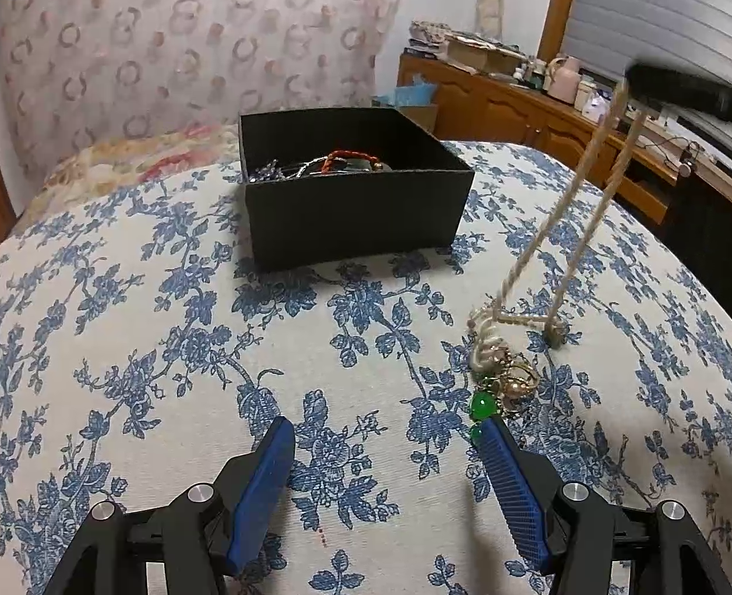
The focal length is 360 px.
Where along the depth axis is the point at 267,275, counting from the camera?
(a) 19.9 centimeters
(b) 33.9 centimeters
a
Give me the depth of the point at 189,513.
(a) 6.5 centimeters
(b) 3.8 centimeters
a
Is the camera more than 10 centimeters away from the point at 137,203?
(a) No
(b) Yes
b
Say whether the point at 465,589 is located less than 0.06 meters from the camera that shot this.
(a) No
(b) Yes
a
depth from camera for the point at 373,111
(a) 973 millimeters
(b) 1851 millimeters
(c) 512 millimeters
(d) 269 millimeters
d
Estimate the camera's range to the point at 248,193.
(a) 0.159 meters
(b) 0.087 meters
a
